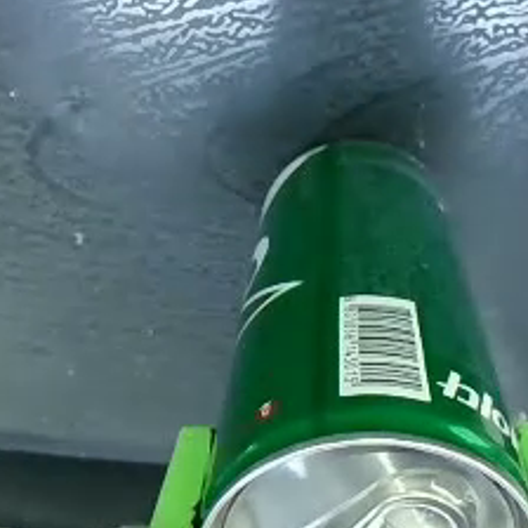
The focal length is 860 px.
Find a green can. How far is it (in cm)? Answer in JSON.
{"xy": [352, 324], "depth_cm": 13.0}
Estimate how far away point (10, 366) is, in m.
0.287
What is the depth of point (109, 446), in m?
0.305
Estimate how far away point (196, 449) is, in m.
0.125
